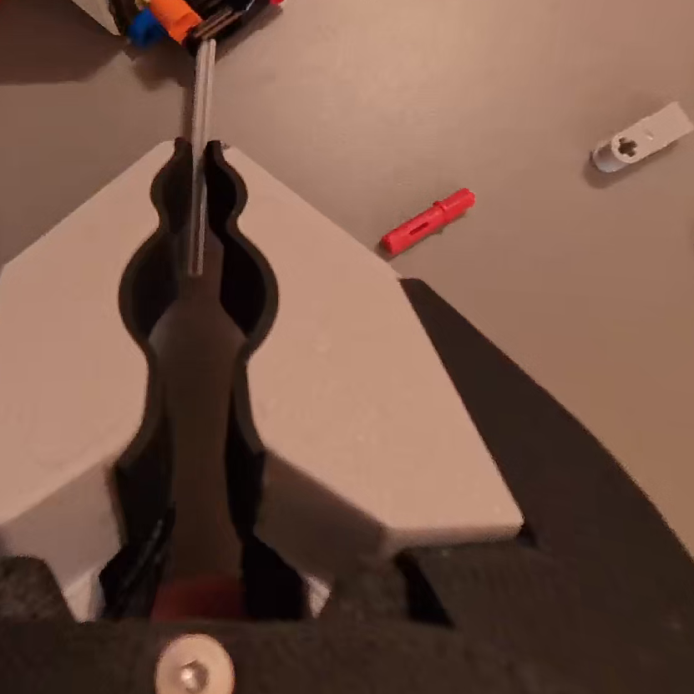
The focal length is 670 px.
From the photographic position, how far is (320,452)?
7.5cm

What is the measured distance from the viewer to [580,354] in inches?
6.69

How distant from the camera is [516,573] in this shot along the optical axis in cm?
7.0

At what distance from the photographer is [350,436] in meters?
0.08

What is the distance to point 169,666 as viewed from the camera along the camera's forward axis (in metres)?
0.06

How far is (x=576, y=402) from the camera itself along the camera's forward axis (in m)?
0.17

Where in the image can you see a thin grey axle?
[198, 148]

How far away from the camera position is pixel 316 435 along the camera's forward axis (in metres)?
0.08
